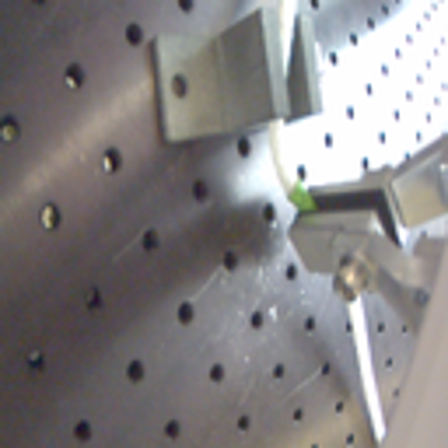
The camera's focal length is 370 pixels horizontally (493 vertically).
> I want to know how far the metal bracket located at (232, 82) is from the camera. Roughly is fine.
0.14 meters
